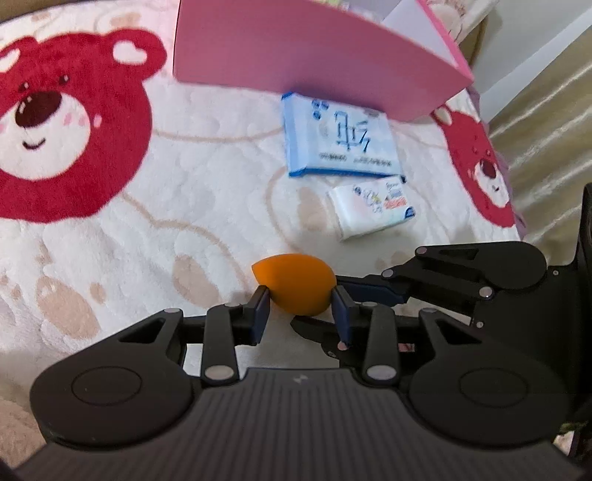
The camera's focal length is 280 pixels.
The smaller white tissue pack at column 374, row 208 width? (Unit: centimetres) 4.3 centimetres.
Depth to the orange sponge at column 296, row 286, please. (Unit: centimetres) 14.0 centimetres.
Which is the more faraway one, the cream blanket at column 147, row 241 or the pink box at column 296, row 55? The pink box.
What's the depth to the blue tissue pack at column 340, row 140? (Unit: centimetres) 23.9 centimetres.
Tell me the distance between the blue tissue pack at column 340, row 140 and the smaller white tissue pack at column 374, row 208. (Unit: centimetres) 7.0 centimetres.
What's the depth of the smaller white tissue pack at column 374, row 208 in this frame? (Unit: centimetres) 22.3 centimetres.
